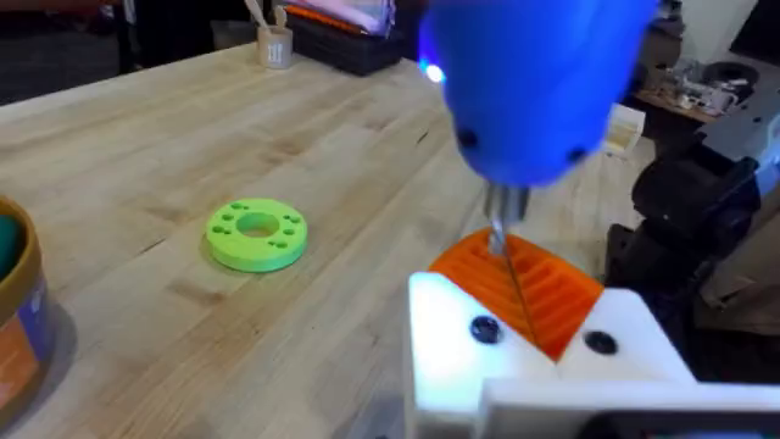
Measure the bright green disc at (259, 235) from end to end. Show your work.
True span ≈ 8.7 cm
Edges: (206, 235), (306, 235)
Span in the image = 306 - 206 = 100 px
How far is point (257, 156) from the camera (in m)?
0.547
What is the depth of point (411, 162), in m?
0.606
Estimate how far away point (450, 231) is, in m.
0.495
